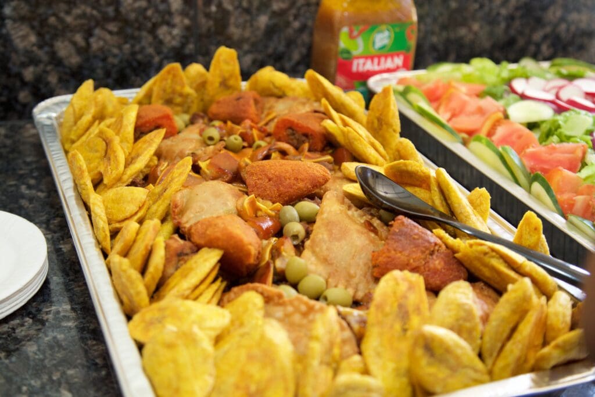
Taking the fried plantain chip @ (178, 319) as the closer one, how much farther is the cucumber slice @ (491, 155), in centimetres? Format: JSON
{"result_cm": 29.8}
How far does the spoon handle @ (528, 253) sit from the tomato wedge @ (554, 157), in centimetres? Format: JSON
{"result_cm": 24.0}
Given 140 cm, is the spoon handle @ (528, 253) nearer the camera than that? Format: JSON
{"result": true}
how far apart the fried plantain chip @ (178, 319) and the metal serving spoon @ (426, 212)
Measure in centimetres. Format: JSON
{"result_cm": 23.0}
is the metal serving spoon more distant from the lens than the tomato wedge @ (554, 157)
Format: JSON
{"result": false}
